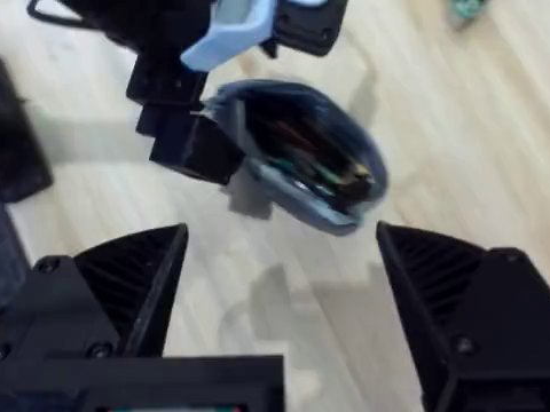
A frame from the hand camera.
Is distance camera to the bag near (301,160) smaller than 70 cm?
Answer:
Yes
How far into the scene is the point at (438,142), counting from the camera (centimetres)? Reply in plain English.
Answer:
Somewhere near 52 cm.
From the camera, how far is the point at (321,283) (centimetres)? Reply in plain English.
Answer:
It's 51 cm away.
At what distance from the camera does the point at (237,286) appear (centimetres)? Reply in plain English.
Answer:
The camera is 52 cm from the point at (237,286).
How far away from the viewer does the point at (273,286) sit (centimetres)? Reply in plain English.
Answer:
About 52 cm.
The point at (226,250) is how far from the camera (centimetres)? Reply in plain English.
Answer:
Maybe 53 cm.
